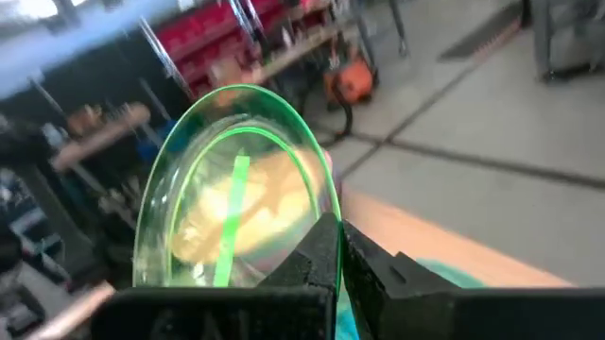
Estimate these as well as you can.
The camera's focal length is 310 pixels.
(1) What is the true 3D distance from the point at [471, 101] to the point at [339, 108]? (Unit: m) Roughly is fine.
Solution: 1.2
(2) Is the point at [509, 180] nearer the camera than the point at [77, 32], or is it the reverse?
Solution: point at [509, 180]
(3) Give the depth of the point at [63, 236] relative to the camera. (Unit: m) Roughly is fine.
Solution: 0.5
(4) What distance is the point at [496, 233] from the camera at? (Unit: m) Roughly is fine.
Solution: 1.2
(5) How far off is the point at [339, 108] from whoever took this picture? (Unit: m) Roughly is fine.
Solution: 2.9
